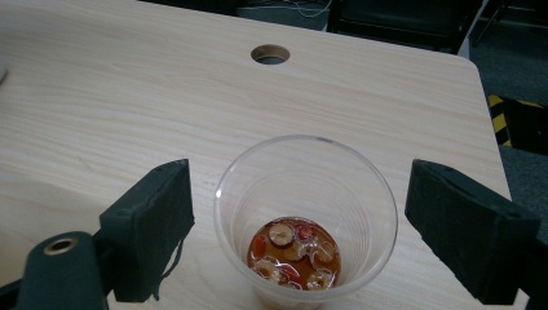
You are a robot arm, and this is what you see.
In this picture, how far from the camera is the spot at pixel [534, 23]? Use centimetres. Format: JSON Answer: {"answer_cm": 190.6}
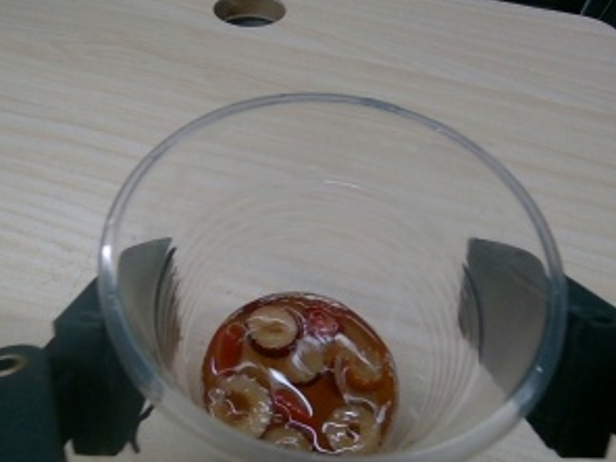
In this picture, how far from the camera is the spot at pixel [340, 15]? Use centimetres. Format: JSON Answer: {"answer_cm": 31.5}
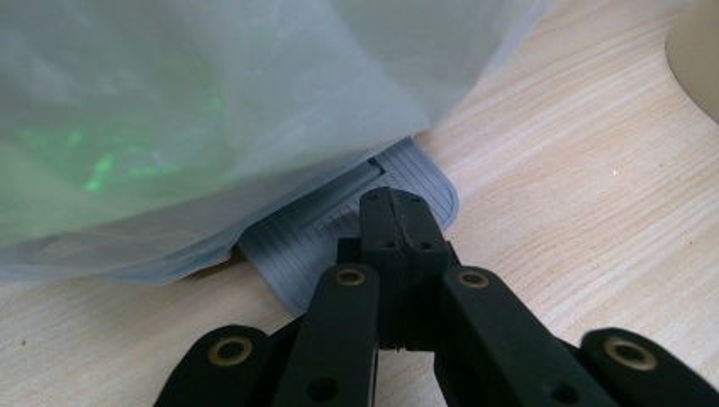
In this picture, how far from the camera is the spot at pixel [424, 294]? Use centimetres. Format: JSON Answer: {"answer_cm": 7.7}
